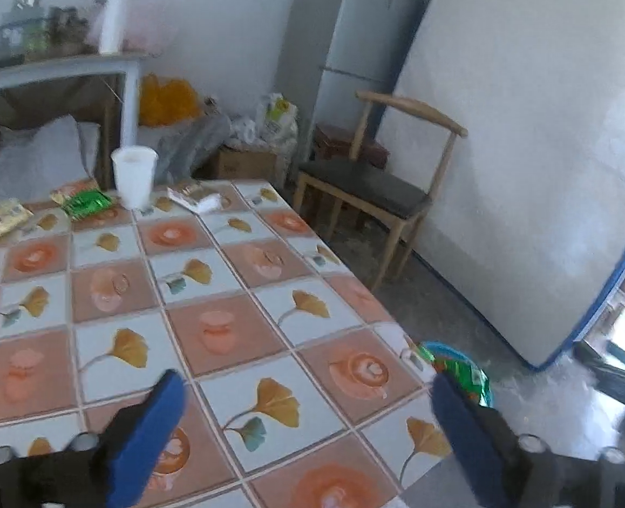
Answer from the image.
Distance from camera: which is greater, the desk at 217,334 or the spot at 428,48?
A. the spot at 428,48
B. the desk at 217,334
A. the spot at 428,48

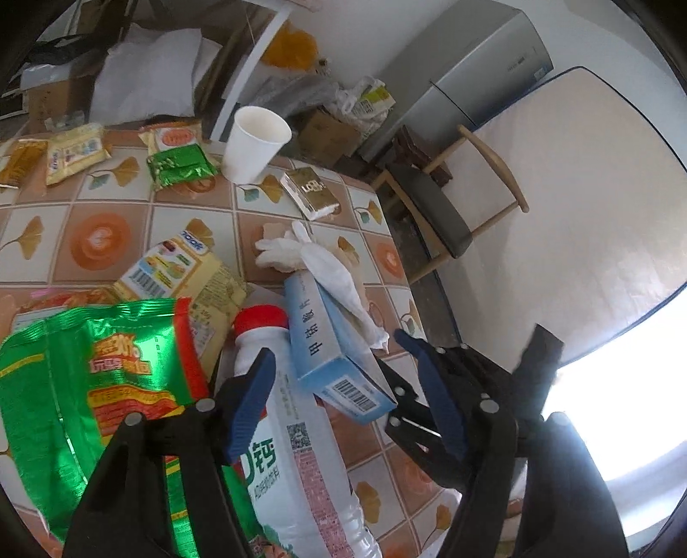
Distance from camera: which is greater, the spot at 503,130 or the gold pack at 311,191?
A. the spot at 503,130
B. the gold pack at 311,191
A. the spot at 503,130

